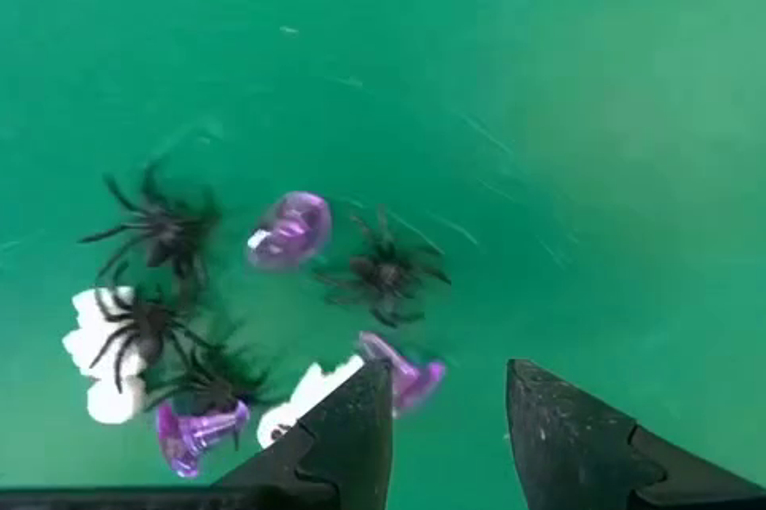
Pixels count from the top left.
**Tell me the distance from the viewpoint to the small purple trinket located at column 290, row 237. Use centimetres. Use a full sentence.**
In this image, the depth of the small purple trinket located at column 290, row 237 is roughly 13.2 cm.

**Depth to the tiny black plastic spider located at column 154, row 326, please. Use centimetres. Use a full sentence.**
The range from the camera to the tiny black plastic spider located at column 154, row 326 is 13.0 cm.

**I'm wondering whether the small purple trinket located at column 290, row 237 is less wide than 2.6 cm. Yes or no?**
yes

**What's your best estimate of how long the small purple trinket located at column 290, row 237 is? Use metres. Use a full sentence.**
Along its longest axis, the small purple trinket located at column 290, row 237 measures 0.025 m.

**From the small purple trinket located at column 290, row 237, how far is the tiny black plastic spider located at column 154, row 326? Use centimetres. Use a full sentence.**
Between the small purple trinket located at column 290, row 237 and the tiny black plastic spider located at column 154, row 326, the distance is 4.1 cm.

